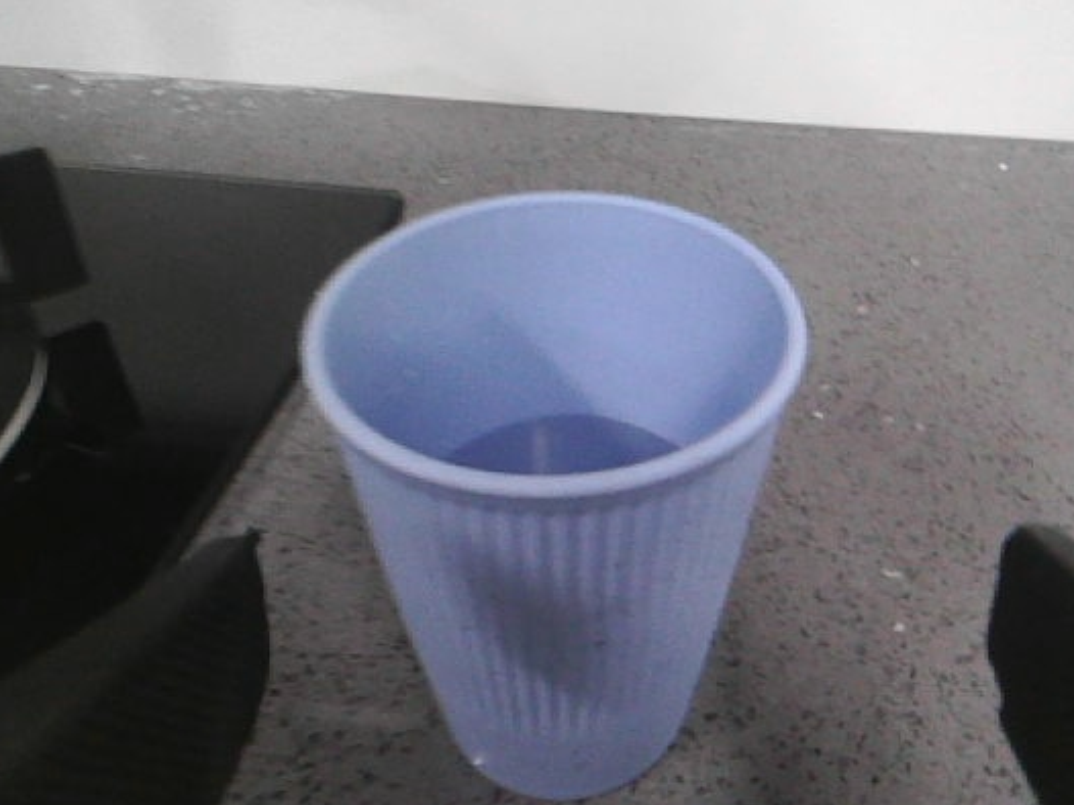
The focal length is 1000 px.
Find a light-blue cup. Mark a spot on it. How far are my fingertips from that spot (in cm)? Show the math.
Where the fingertips would meet: at (648, 603), depth: about 11.7 cm
Light-blue cup: at (550, 379), depth: about 21.4 cm
Ahead = object depth - fingertip depth = 21.4 - 11.7 = 9.7 cm
Right of the fingertips: about -2.1 cm
Down from the fingertips: about -2.2 cm
Straight-line distance = sqrt(ahead^2 + right^2 + down^2) = sqrt(9.7^2 + (-2.1)^2 + (-2.2)^2) = 10.2 cm
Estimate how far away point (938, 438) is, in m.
0.304
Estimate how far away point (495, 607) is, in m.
0.156
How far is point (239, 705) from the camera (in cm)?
10.7
